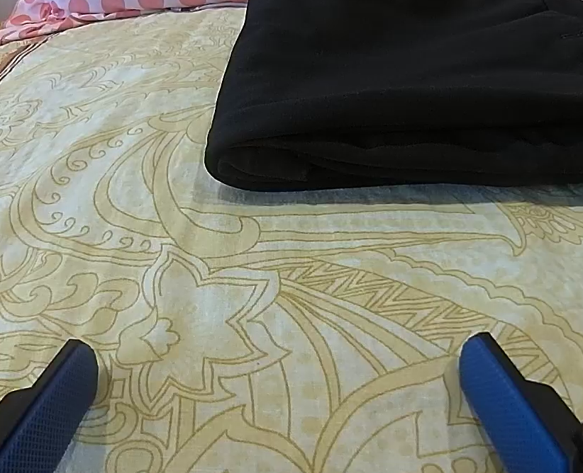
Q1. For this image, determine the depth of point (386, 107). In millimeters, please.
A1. Approximately 150 millimeters.

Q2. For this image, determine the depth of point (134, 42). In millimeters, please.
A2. Approximately 325 millimeters.

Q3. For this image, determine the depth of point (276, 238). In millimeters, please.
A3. Approximately 157 millimeters.

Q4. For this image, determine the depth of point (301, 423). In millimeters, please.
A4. Approximately 108 millimeters.

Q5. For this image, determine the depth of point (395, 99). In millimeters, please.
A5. Approximately 149 millimeters.

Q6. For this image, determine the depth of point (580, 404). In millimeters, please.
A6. Approximately 104 millimeters.

